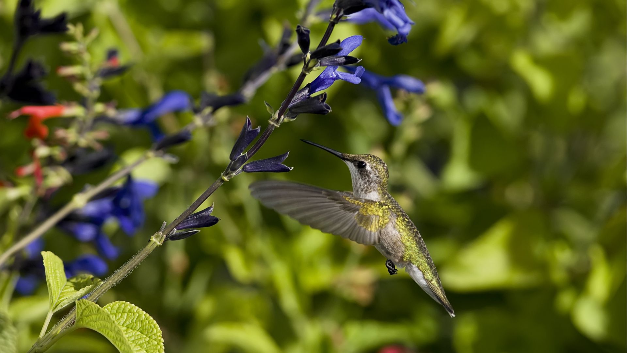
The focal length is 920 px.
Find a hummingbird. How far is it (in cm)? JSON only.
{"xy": [360, 216], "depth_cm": 33.5}
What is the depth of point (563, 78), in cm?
47.3
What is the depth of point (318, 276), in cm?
45.1
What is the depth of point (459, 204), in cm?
47.5
